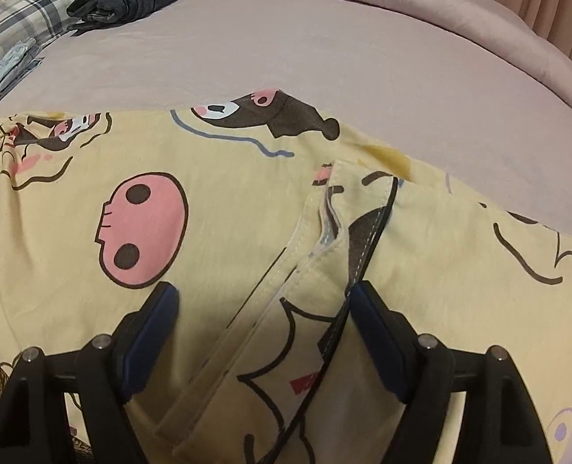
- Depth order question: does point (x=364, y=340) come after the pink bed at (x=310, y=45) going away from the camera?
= no
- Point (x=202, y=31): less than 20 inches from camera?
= yes
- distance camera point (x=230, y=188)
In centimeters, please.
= 13.2
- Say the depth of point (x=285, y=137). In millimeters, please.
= 150
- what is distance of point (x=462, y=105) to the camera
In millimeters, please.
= 194
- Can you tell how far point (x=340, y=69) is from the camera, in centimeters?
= 20.7
